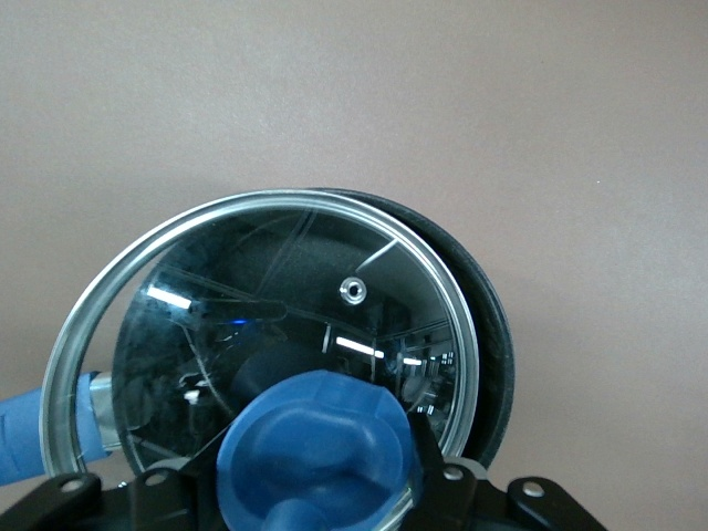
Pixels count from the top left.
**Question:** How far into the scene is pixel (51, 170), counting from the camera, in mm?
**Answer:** around 239 mm

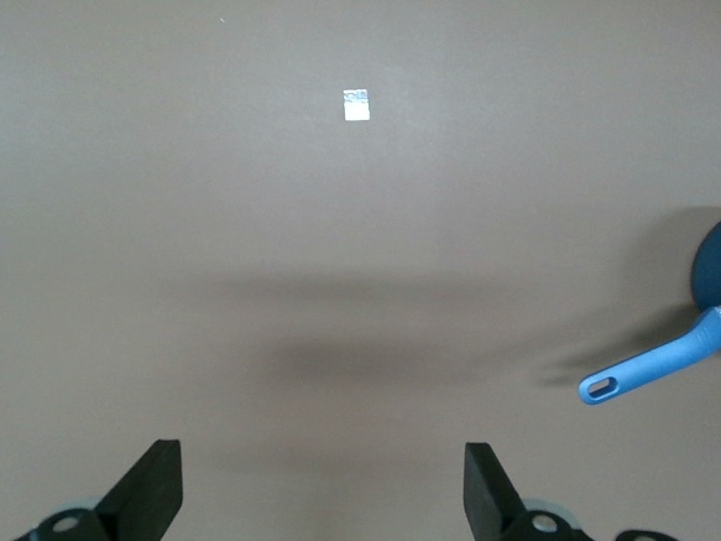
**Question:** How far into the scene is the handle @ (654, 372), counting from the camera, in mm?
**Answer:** around 449 mm

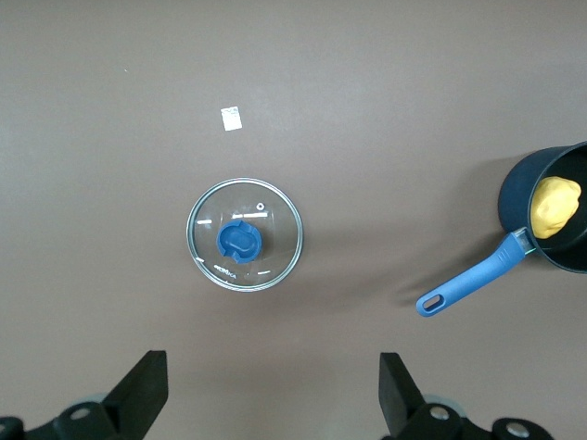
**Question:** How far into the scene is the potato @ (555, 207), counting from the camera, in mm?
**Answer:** around 478 mm

